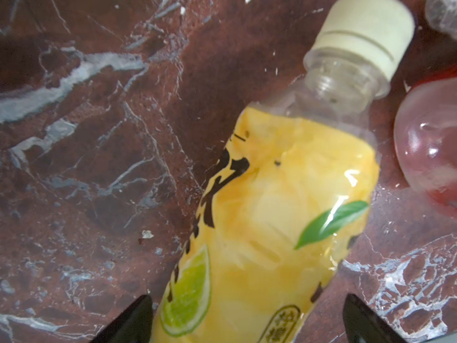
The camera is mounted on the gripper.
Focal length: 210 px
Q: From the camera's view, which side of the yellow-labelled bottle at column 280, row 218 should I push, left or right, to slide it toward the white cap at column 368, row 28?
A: left
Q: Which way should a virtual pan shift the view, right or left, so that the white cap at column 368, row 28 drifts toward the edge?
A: left
